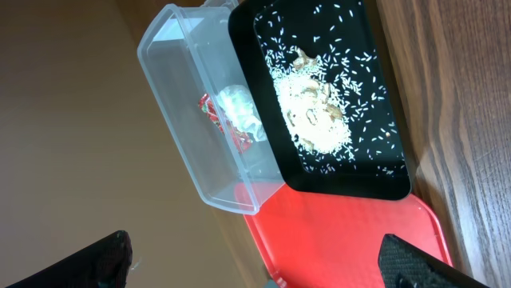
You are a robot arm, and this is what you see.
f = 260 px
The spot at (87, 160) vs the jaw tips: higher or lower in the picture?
higher
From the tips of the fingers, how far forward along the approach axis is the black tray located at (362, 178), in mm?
220
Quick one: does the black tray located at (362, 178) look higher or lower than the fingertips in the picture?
higher
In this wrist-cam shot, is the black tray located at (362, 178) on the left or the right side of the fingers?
right
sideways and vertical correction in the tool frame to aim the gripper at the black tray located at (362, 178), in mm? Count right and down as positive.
(143, 113)
